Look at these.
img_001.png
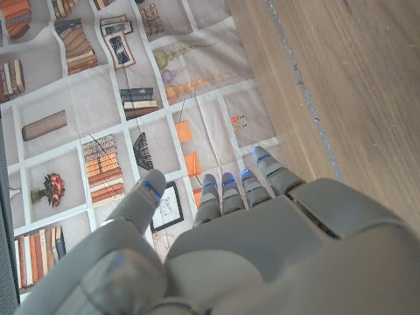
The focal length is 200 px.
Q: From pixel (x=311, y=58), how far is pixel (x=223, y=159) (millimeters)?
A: About 337 millimeters
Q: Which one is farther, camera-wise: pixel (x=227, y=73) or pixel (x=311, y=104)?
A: Pixel (x=227, y=73)
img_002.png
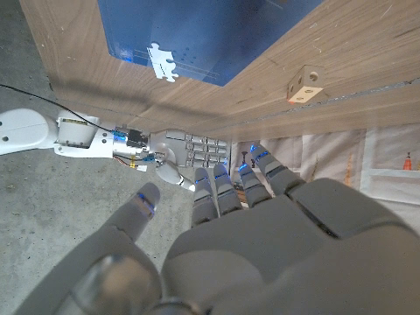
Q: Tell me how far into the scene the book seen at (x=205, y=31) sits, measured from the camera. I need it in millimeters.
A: About 203 millimeters
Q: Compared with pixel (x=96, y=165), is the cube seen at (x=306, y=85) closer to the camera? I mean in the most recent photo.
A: Yep
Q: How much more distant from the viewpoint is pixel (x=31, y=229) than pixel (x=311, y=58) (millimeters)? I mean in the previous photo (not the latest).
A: About 365 millimeters
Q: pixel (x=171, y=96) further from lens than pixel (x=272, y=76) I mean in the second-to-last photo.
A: Yep
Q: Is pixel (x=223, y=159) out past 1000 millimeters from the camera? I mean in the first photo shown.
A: Nope
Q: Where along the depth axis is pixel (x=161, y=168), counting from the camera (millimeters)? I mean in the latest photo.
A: About 467 millimeters
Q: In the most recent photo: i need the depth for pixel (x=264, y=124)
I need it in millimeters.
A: About 596 millimeters
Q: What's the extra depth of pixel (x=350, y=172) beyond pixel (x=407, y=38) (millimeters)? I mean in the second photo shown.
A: About 349 millimeters
